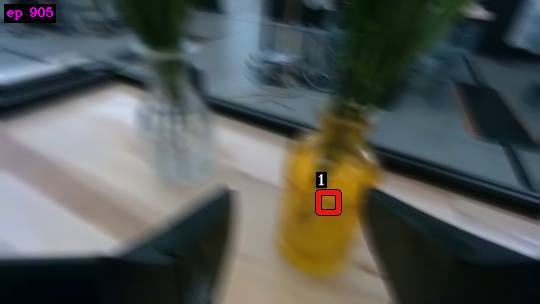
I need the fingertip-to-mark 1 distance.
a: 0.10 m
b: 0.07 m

b

